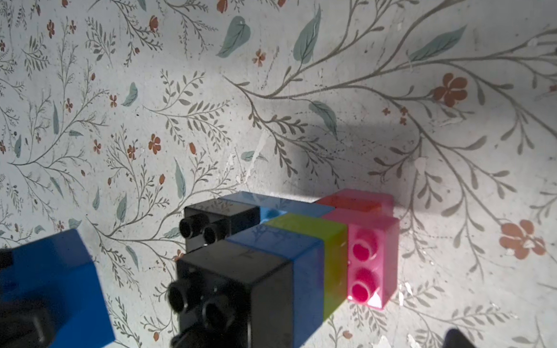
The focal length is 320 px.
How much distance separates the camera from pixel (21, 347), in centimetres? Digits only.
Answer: 10.9
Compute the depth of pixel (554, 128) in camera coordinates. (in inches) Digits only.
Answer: 5.0
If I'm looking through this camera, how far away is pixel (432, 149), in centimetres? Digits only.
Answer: 16.0
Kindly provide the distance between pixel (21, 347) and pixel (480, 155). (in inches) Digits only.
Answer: 7.3
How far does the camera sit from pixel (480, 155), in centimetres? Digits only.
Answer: 14.7
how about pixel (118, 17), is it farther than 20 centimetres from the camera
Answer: Yes.
